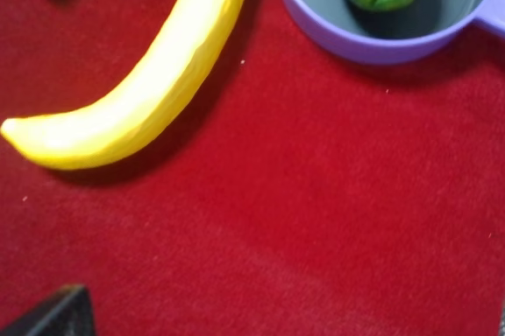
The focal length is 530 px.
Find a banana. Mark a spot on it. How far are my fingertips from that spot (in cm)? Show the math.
Where the fingertips would meet: at (293, 316), depth: about 12.0 cm
Banana: at (92, 136), depth: about 31.1 cm
Forward = object depth - fingertip depth = 31.1 - 12.0 = 19.1 cm
Right of the fingertips: about -11.2 cm
Down from the fingertips: about -5.7 cm
Total distance = sqrt(forward^2 + right^2 + down^2) = sqrt(19.1^2 + (-11.2)^2 + (-5.7)^2) = 22.9 cm
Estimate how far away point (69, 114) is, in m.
0.321
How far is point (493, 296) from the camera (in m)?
0.333
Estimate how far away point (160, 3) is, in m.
0.363
